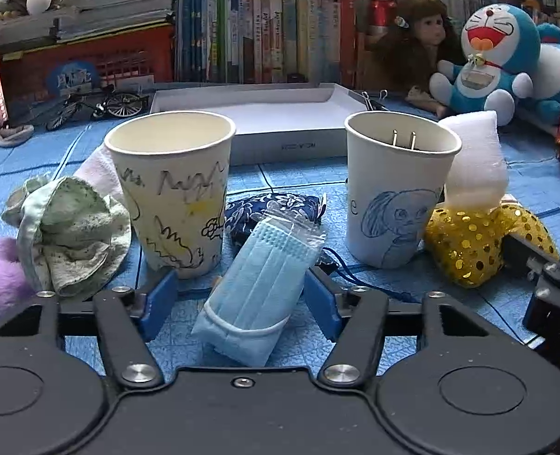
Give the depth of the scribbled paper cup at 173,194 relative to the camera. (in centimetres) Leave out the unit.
17.6

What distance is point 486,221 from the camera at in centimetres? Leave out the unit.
21.9

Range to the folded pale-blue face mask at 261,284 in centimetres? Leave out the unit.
17.7

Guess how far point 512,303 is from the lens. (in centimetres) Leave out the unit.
20.0

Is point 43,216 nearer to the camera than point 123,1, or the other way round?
point 43,216

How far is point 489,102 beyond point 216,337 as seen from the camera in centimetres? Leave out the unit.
28.9

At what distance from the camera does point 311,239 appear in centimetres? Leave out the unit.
19.8

